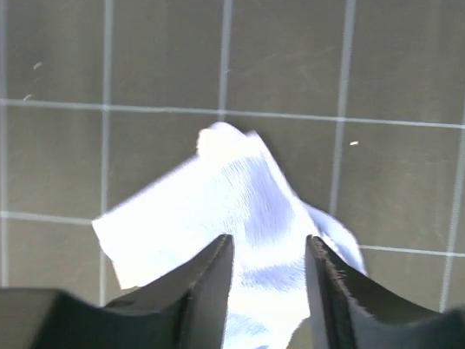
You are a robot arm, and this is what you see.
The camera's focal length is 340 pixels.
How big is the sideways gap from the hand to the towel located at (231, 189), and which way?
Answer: 32 millimetres left
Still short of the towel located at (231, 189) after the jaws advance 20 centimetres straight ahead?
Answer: no
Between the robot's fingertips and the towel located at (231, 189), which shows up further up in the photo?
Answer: the towel located at (231, 189)
